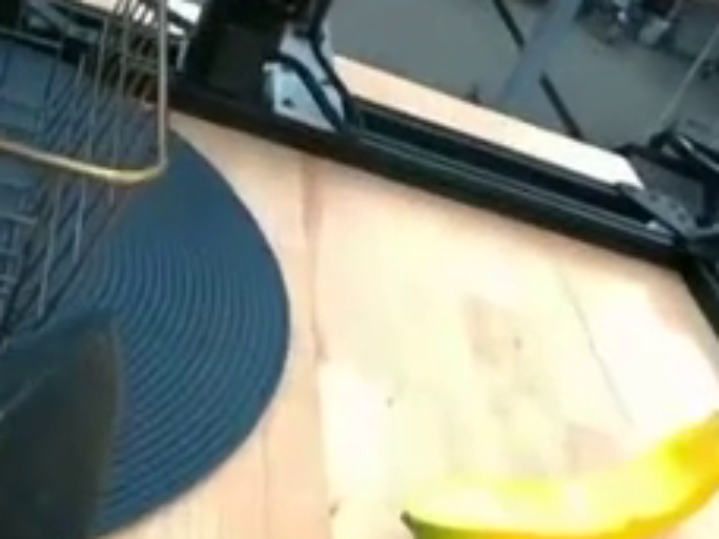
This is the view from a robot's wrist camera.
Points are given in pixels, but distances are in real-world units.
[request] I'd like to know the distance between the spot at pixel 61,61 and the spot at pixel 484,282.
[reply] 289 mm.
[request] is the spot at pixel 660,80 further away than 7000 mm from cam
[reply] No.
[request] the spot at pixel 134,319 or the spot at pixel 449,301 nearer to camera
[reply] The spot at pixel 134,319.
